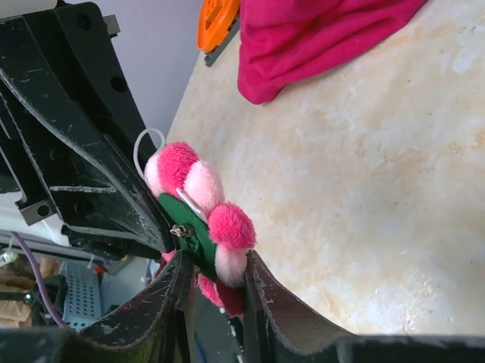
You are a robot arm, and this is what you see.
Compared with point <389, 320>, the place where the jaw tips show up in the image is higher.
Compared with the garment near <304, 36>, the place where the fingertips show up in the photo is lower.
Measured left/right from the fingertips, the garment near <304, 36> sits 7cm to the right.
